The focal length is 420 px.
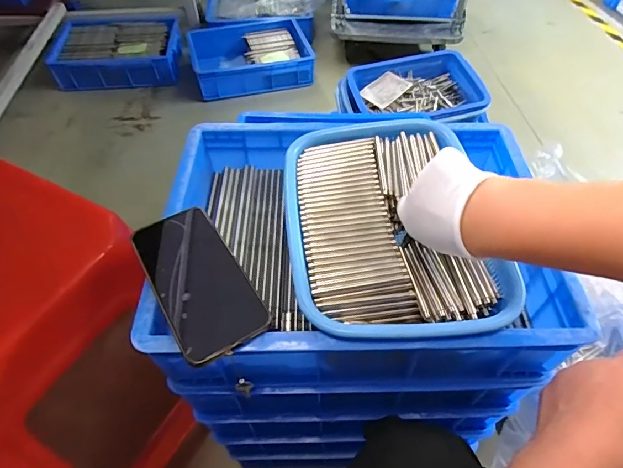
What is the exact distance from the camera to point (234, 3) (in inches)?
65.51

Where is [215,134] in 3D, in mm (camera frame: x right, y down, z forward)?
(-122, -127, 550)

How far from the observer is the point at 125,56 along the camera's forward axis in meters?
1.476

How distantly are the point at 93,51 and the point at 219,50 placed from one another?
1.395 ft

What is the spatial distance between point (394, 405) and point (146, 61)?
140.8 centimetres

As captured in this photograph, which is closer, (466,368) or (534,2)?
(466,368)

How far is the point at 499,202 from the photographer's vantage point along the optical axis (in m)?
0.311

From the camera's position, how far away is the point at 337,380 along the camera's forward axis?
0.435 m

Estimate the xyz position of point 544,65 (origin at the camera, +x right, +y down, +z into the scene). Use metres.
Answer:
(0.856, -0.618, 1.511)

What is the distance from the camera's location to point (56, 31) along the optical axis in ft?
5.292

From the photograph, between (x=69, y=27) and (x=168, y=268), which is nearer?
(x=168, y=268)

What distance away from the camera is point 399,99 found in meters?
1.034

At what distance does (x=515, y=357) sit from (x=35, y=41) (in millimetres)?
1818

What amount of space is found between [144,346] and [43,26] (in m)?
1.673

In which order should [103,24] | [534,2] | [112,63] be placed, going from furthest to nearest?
[534,2]
[103,24]
[112,63]

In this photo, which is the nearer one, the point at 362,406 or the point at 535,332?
the point at 535,332

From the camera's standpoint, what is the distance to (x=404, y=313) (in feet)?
1.282

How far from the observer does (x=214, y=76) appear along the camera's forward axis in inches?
56.03

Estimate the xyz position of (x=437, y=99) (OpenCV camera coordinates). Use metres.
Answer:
(0.309, -0.328, 1.019)

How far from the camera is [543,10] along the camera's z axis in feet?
5.995

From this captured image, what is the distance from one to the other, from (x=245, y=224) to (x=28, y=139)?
1.131 metres

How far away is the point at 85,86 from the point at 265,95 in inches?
23.72

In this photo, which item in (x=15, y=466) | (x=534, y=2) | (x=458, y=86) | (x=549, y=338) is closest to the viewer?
(x=549, y=338)
